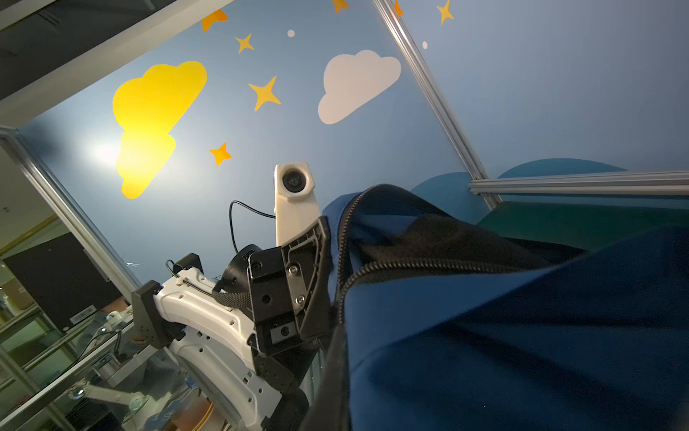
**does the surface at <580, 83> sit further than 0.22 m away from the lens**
yes

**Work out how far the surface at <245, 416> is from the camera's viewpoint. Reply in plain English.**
As far as I can tell, the surface at <245, 416> is 0.389 m from the camera.

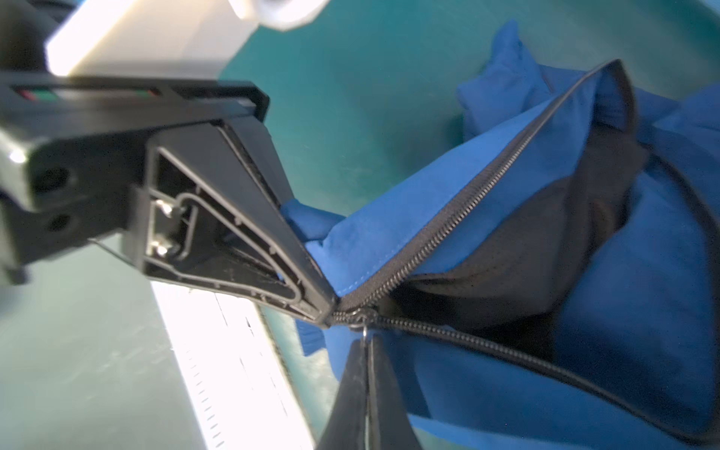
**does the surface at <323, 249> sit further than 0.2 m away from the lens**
no

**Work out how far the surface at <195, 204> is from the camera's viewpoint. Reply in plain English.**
As far as I can tell, the surface at <195, 204> is 0.092 m from the camera.

